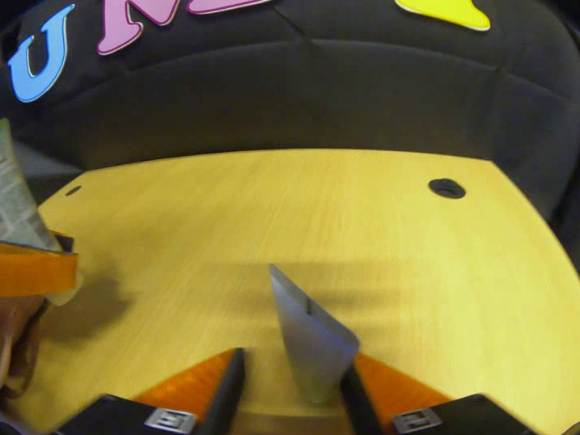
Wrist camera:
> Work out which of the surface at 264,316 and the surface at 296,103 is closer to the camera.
surface at 264,316
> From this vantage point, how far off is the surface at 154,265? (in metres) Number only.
0.253
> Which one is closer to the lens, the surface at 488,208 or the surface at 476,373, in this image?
surface at 476,373
